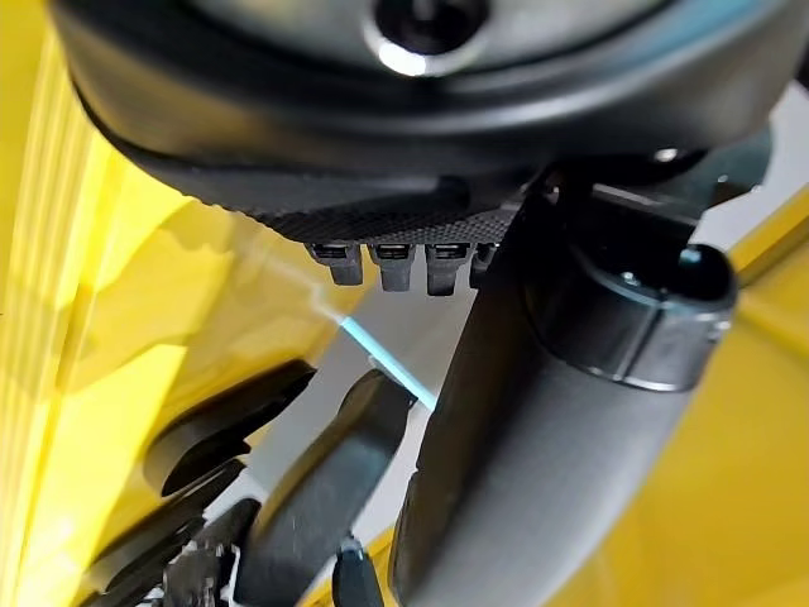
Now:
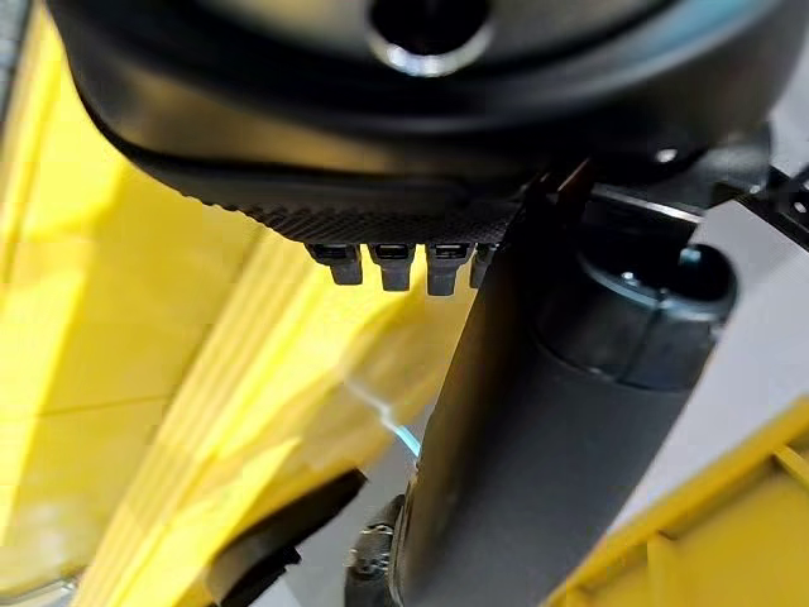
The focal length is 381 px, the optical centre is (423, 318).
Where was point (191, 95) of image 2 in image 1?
on the gripper
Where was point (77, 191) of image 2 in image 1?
out of view
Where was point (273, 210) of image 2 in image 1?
on the gripper
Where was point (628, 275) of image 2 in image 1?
on the gripper
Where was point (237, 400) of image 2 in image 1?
[88, 258]
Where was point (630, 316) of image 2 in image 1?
on the gripper
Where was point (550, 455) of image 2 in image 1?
on the gripper
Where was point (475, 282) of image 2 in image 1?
on the gripper
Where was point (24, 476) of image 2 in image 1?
out of view
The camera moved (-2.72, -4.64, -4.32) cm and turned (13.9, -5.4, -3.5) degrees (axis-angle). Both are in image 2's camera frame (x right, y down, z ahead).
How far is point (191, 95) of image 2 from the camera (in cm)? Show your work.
In image 1: it moves with the camera, so can't triangulate
Depth by eye ≈ 4.5 cm
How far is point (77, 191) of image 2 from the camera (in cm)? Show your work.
In image 1: out of view, so can't triangulate
Depth by eye ≈ 42.1 cm
